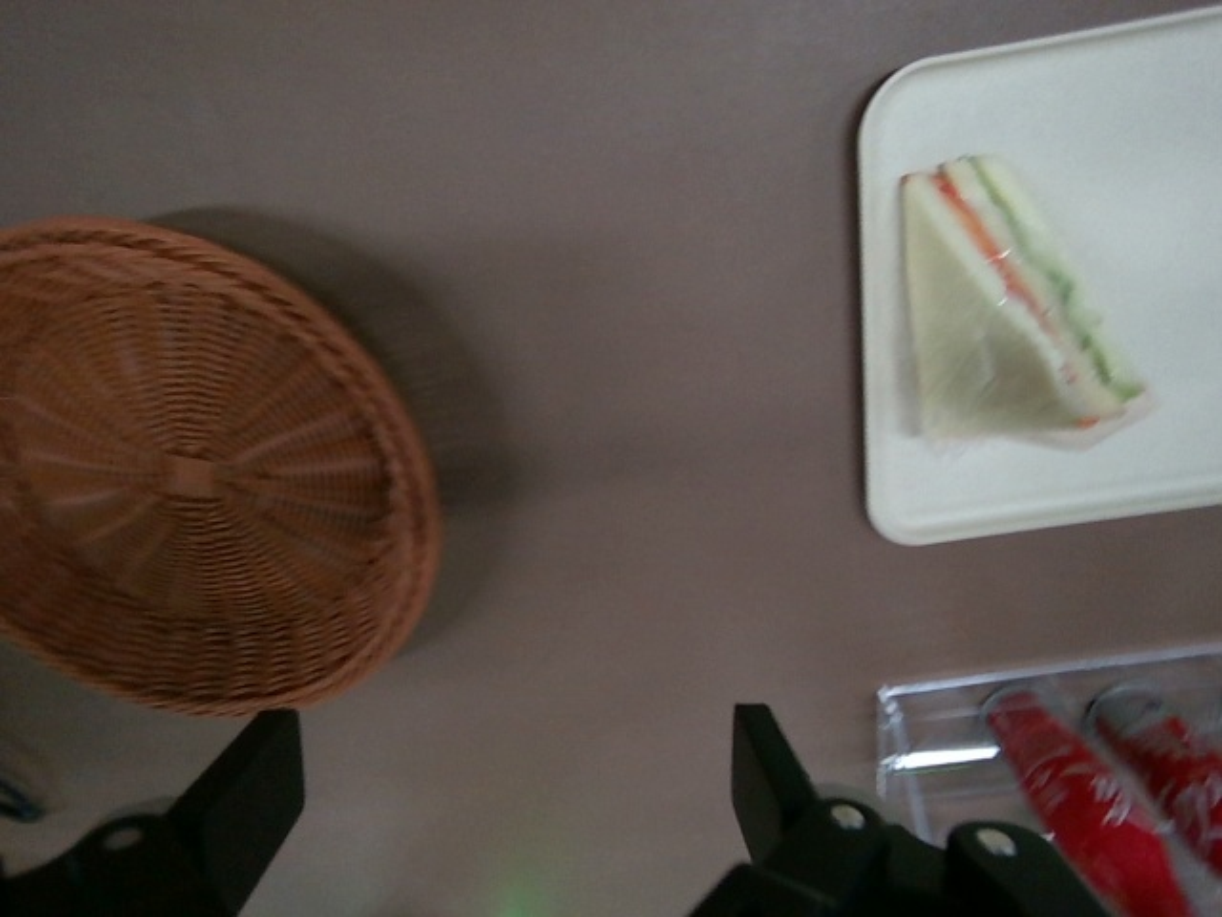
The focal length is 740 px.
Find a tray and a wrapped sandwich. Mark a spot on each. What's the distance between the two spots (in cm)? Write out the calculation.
Tray: at (1146, 115), depth ~ 36.3 cm
Wrapped sandwich: at (1011, 316), depth ~ 39.4 cm
Offset in the image plane ~ 10.5 cm
Depth offset = 39.4 - 36.3 = 3.1 cm
Straight-line distance = sqrt(offset in the image plane**2 + depth offset**2) = sqrt(10.5**2 + 3.1**2) = 10.9 cm
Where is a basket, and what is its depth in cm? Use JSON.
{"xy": [193, 469], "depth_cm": 42.5}
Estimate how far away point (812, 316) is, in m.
0.406
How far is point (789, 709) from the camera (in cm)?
52.2
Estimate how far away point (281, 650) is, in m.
0.464
